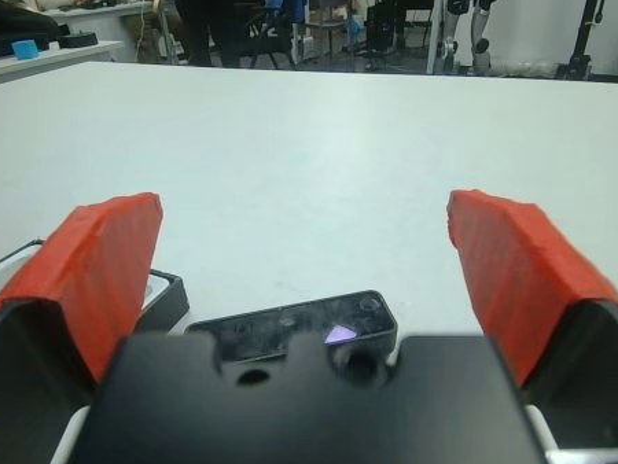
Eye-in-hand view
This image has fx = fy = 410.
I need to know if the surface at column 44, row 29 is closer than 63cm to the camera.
no
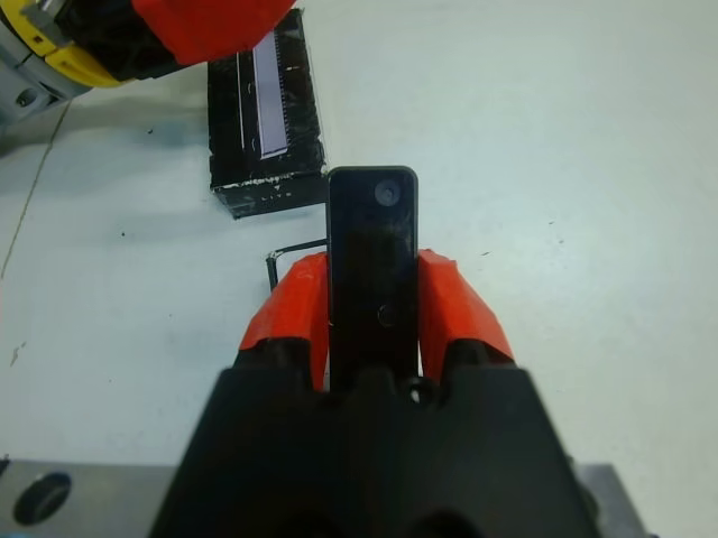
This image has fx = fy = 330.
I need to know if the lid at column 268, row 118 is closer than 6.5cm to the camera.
no
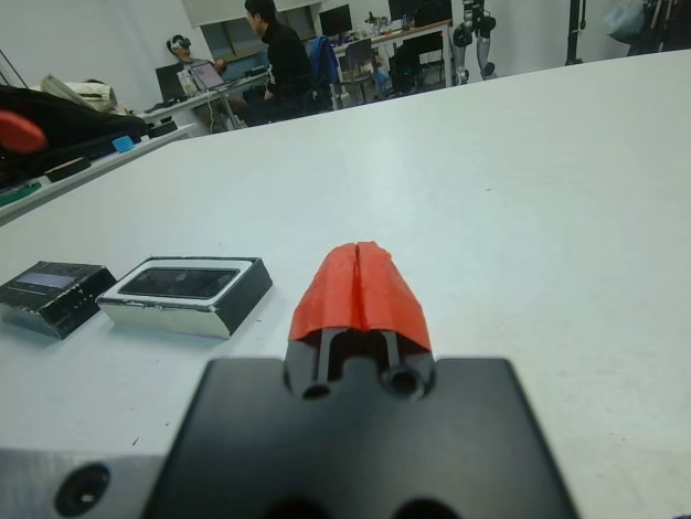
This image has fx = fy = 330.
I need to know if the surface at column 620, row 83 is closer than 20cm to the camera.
no
